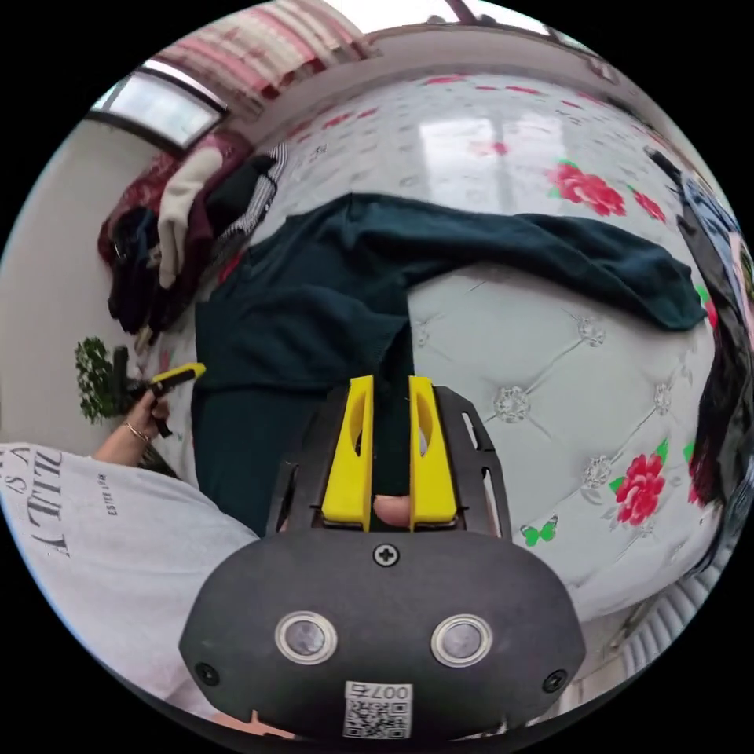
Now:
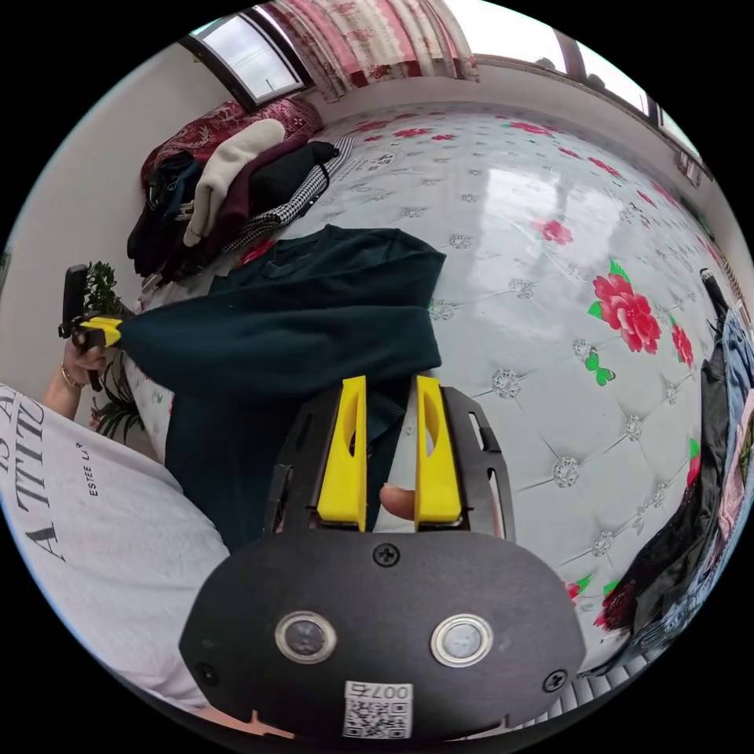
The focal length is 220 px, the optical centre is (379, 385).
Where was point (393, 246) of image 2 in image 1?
[352, 206]
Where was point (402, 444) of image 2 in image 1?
[420, 359]
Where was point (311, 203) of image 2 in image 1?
[267, 207]
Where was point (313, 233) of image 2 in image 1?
[277, 229]
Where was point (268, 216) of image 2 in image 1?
[231, 231]
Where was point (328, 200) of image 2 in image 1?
[282, 198]
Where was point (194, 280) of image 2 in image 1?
[181, 320]
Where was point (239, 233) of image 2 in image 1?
[210, 258]
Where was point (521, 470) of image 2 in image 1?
[548, 343]
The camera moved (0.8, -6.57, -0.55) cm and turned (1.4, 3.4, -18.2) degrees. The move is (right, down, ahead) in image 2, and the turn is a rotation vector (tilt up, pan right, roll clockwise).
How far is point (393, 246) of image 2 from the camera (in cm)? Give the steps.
Match in image 1: (352, 206)
Lens distortion: too large to triangulate
Estimated depth ≈ 27.6 cm
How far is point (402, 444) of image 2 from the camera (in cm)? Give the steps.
Match in image 1: (420, 359)
Lens distortion: small
Corrected for the turn = (420, 359) rotated by (-1.4, -3.4, 18.2) degrees = (412, 376)
Shift in y = 376 − 444 = -68 px
Pixels from centre = 376 − 385 = -9 px
Depth = (focal length × move down − pixels from centre × move ahead) / shift = (220 × (-6.57) − (-9) × (-0.55)) / (-68) = (-1445.4 − 4.95) / (-68) = -1450.35 / (-68) = 21.3 cm
